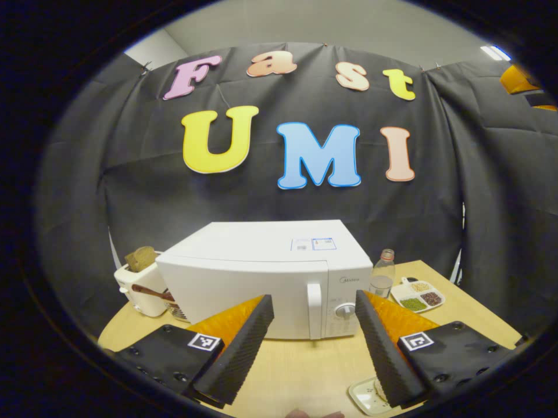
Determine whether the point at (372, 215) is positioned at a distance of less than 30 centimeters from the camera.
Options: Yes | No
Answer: No
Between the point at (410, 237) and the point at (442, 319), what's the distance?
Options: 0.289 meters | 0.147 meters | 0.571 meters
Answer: 0.571 meters
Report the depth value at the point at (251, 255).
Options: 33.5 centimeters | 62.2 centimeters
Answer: 33.5 centimeters
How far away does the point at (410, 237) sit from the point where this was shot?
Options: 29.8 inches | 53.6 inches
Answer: 29.8 inches
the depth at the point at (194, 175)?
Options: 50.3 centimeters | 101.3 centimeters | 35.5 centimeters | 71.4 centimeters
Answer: 71.4 centimeters
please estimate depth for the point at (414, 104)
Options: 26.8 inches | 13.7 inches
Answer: 26.8 inches
